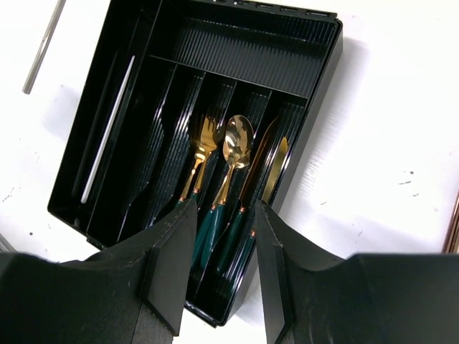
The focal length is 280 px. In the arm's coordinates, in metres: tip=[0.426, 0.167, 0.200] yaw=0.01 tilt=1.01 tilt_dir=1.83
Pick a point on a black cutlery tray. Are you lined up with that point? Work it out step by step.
Black cutlery tray: pixel (220, 59)
Spot straight below the gripper: (290, 201)
Error right in the picture ≈ -0.083 m
Error up in the picture ≈ 0.177 m
Picture right, in the arm's axes = (cos(yaw), sin(yaw)) = (cos(0.01), sin(0.01)) = (1.000, 0.010)
Picture up, in the arm's axes = (-sin(yaw), cos(yaw)) = (-0.010, 1.000)
Move = error right · picture right + error up · picture up = -0.083 · (1.000, 0.010) + 0.177 · (-0.010, 1.000) = (-0.085, 0.176) m
Goal = tip + move = (0.426, 0.167) + (-0.085, 0.176) = (0.341, 0.343) m
Distance to move = √((-0.085)² + 0.176²) = 0.195 m
Lined up (within 0.02 m)? 0.195 ≥ 0.02, so no
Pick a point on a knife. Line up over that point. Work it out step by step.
Knife: pixel (247, 190)
Spot straight below the gripper: (290, 201)
Error right in the picture ≈ -0.047 m
Error up in the picture ≈ 0.012 m
Picture right, in the arm's axes = (cos(yaw), sin(yaw)) = (cos(0.01), sin(0.01)) = (1.000, 0.010)
Picture up, in the arm's axes = (-sin(yaw), cos(yaw)) = (-0.010, 1.000)
Move = error right · picture right + error up · picture up = -0.047 · (1.000, 0.010) + 0.012 · (-0.010, 1.000) = (-0.047, 0.012) m
Goal = tip + move = (0.426, 0.167) + (-0.047, 0.012) = (0.379, 0.179) m
Distance to move = √((-0.047)² + 0.012²) = 0.049 m
Lined up before moving (within 0.02 m)? 0.049 ≥ 0.02, so no
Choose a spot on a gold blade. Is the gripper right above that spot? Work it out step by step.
Gold blade: pixel (255, 166)
Spot straight below the gripper: (290, 201)
Error right in the picture ≈ -0.038 m
Error up in the picture ≈ 0.039 m
Picture right, in the arm's axes = (cos(yaw), sin(yaw)) = (cos(0.01), sin(0.01)) = (1.000, 0.010)
Picture up, in the arm's axes = (-sin(yaw), cos(yaw)) = (-0.010, 1.000)
Move = error right · picture right + error up · picture up = -0.038 · (1.000, 0.010) + 0.039 · (-0.010, 1.000) = (-0.038, 0.039) m
Goal = tip + move = (0.426, 0.167) + (-0.038, 0.039) = (0.388, 0.206) m
Distance to move = √((-0.038)² + 0.039²) = 0.054 m
Lined up (within 0.02 m)? 0.054 ≥ 0.02, so no
